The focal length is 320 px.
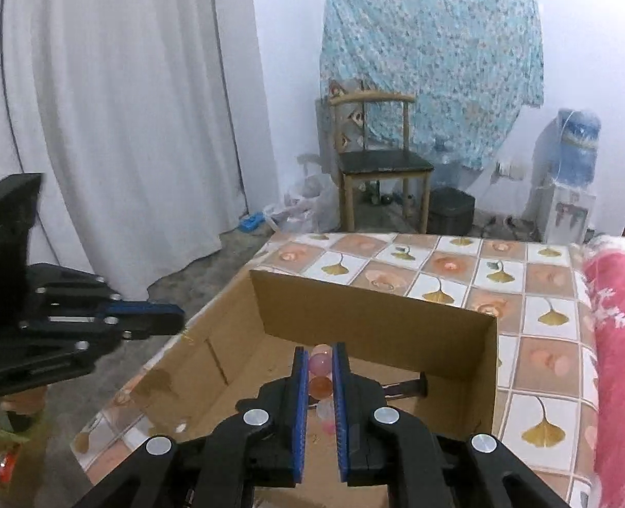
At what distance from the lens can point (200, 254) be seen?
158.6 cm

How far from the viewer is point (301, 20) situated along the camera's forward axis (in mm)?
1511

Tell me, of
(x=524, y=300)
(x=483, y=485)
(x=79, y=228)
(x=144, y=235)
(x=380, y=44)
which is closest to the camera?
(x=483, y=485)

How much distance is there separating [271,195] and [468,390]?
161.4 centimetres

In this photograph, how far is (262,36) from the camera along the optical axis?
133.4 cm

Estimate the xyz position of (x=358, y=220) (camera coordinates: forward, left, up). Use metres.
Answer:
(1.761, -0.258, 0.187)

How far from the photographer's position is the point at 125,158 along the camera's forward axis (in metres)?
1.150

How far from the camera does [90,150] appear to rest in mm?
1000

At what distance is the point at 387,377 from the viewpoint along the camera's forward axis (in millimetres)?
354

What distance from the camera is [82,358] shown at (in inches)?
4.87

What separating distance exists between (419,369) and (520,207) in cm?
169.7

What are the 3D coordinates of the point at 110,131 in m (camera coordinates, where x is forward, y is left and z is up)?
(1.053, 0.835, 0.524)

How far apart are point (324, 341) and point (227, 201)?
59.49 inches

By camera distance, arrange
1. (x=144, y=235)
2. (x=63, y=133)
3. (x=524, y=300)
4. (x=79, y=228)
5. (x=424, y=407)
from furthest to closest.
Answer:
1. (x=144, y=235)
2. (x=79, y=228)
3. (x=63, y=133)
4. (x=524, y=300)
5. (x=424, y=407)

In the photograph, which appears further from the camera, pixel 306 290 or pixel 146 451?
pixel 306 290

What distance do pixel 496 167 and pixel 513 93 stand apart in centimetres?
45.5

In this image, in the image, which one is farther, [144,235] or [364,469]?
[144,235]

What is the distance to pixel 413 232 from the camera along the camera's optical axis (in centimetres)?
158.4

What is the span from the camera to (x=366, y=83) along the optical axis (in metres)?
1.661

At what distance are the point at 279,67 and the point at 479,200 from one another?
1367mm

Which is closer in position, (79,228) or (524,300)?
(524,300)

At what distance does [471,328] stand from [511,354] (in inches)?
4.88

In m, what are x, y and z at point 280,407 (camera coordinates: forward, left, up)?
(0.083, 0.009, -0.044)
